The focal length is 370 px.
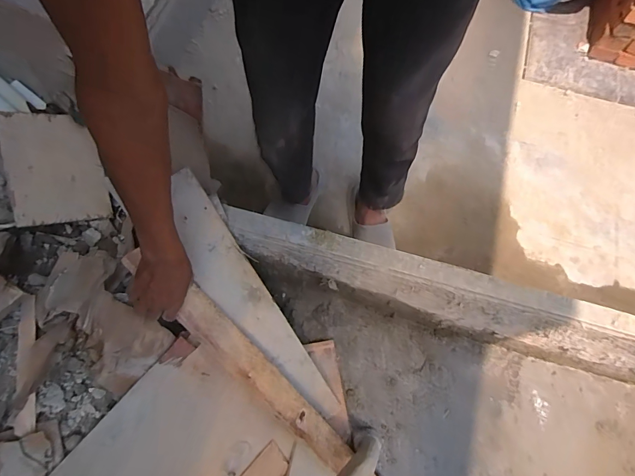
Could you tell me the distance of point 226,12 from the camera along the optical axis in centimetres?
128.5

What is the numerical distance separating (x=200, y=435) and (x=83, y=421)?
186mm

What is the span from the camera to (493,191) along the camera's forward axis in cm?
108.3

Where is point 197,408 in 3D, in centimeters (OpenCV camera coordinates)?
(-21.1, 29.7, 62.8)

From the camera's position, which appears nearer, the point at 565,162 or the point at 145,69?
the point at 145,69

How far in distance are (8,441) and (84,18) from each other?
534 mm

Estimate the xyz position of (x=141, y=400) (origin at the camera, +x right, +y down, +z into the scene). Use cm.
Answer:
(-28.1, 25.8, 56.7)

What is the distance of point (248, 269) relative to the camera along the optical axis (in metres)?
0.67

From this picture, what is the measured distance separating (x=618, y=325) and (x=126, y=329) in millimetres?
810

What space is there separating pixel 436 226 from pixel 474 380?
405 millimetres

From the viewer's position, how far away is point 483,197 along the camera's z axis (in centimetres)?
107.7

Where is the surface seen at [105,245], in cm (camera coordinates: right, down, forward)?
(-39.7, 1.4, 66.2)

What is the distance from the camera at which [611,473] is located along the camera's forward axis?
0.83 meters

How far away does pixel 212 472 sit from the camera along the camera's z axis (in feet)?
2.02

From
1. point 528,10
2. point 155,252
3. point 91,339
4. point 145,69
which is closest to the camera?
point 145,69

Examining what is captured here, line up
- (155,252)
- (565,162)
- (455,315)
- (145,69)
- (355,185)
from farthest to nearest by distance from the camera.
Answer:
(565,162) > (355,185) > (455,315) > (155,252) > (145,69)

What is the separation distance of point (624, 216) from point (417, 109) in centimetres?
90.2

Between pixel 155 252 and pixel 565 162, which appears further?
pixel 565 162

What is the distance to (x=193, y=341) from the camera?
25.55 inches

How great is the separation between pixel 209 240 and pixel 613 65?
1.44 meters

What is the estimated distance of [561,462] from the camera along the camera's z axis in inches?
32.75

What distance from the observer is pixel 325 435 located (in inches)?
27.87

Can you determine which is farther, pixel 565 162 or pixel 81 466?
pixel 565 162
